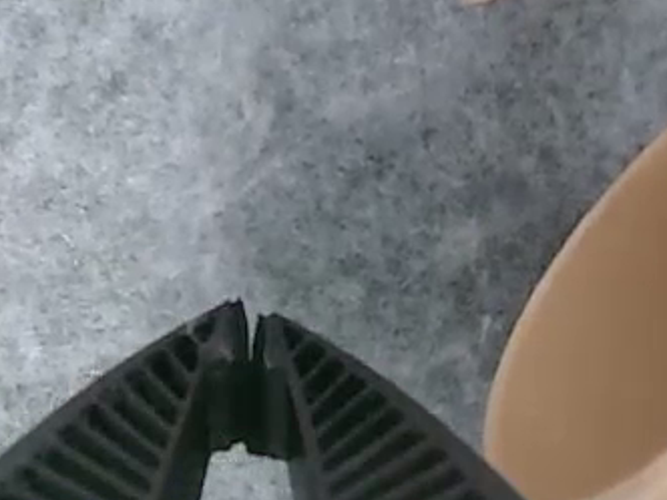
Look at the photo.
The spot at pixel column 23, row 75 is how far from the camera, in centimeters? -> approx. 16.7 centimeters
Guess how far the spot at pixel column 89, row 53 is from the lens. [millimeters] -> approx. 167 millimeters
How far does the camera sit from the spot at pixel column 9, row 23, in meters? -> approx. 0.168 meters
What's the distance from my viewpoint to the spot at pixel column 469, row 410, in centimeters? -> approx. 16.2 centimeters
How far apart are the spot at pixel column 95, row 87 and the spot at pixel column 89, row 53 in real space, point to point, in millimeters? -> approx. 7 millimeters
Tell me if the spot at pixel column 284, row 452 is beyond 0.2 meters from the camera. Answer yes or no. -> no
